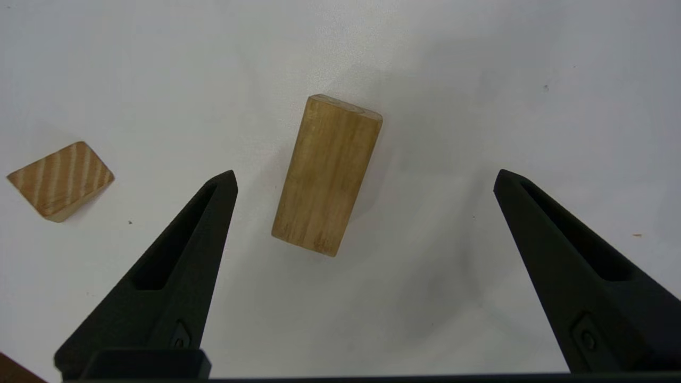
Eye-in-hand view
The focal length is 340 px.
Input: Is the distance from the camera to pixel 346,318 smaller than the distance from the camera to pixel 483,215? Yes or no?
Output: no
Input: From where this photo was taken, how far away is pixel 447,84? (Unit: cm) Answer in a sentence.
Output: Pixel 447,84 has a depth from the camera of 14.7 centimeters.
Input: Camera-to-pixel 626,62 range? (Unit: cm) Answer in a sentence.
Output: Pixel 626,62 appears at a camera distance of 13.8 centimeters.
Input: Let me know the depth of pixel 331,64. (Unit: cm) Answer in a sentence.
Output: The range from the camera to pixel 331,64 is 14.9 centimeters.
Input: how far apart pixel 483,215 and pixel 650,245
(Unit: cm) Answer in a sentence.
Output: The direct distance between pixel 483,215 and pixel 650,245 works out to 7.9 centimeters.
